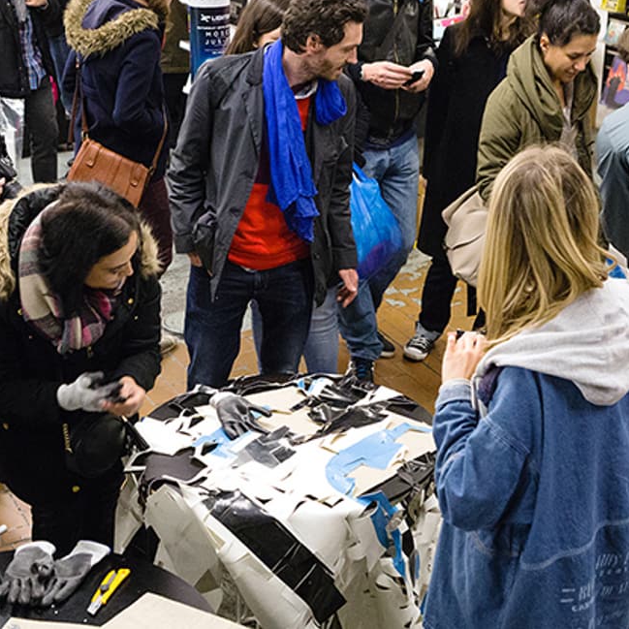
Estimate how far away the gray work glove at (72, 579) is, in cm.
229.9
